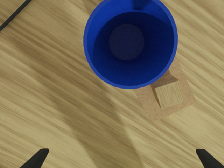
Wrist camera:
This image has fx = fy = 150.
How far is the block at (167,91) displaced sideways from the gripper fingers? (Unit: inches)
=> 2.1 inches to the right.
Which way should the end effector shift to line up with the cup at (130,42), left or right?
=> Right.
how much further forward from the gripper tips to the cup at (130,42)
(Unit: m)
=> 0.123 metres.
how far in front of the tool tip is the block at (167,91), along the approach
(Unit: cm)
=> 7.4 centimetres.
